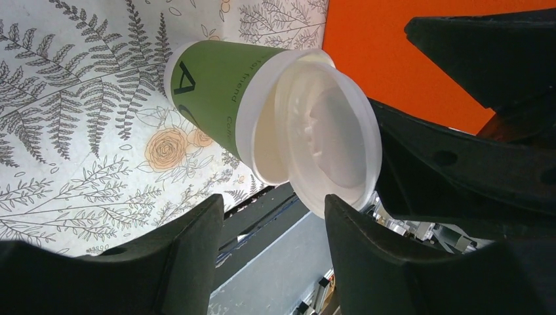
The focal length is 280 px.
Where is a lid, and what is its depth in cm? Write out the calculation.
Location: (327, 126)
Edges: (278, 145), (377, 126)
Size in the image = sqrt((377 - 278)^2 + (145 - 126)^2) = 101 px
Real size: about 5.1 cm
Depth = focal length * real size / size in the image = 280 * 5.1 / 101 = 14.1 cm
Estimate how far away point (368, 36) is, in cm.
31.9
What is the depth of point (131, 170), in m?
0.23
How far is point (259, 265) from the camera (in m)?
0.48
